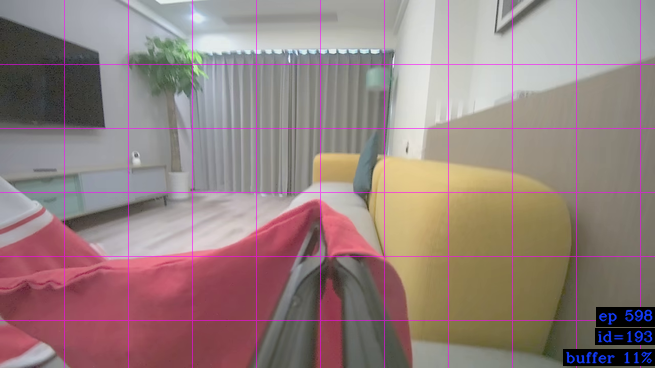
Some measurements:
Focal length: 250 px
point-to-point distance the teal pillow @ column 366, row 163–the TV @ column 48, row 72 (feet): 8.6
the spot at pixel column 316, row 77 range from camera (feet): 11.8
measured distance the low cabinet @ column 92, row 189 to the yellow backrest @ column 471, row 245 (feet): 9.1
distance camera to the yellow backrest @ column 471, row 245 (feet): 1.6
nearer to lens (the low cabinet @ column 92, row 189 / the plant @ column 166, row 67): low cabinet
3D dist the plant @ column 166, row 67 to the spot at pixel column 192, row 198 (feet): 5.4
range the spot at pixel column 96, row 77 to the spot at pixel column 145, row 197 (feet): 4.0
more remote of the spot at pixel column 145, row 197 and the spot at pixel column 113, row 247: spot at pixel column 145, row 197
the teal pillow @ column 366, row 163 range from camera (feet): 6.1
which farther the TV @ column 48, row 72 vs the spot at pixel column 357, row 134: spot at pixel column 357, row 134
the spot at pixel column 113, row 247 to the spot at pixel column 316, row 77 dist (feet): 10.2
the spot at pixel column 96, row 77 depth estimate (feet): 7.5
